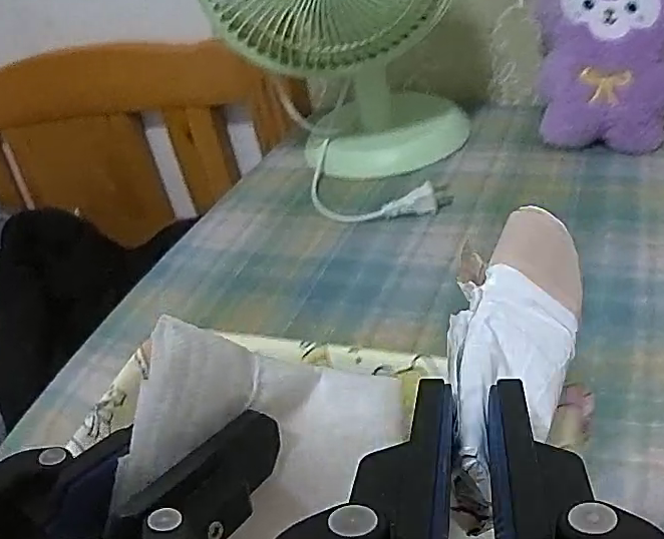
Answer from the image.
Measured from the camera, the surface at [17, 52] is 93.8cm away.
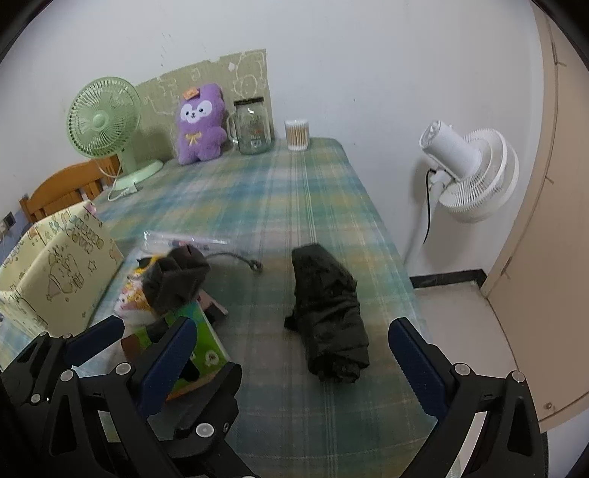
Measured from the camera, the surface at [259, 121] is 49.1cm away.
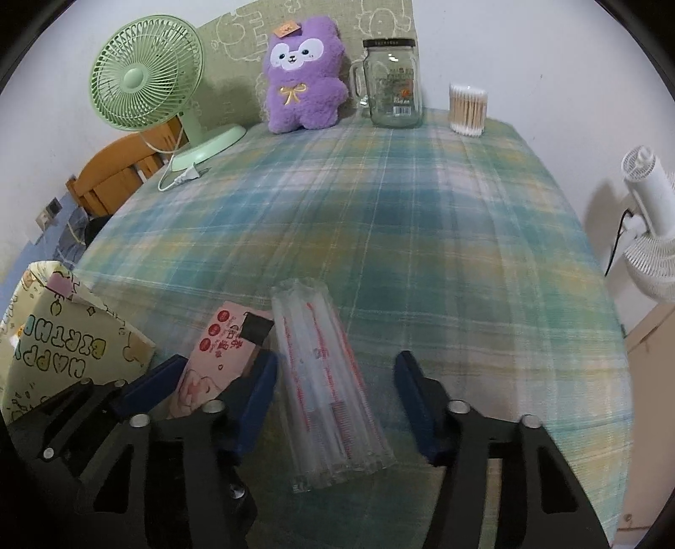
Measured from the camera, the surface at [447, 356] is 12.2cm away.
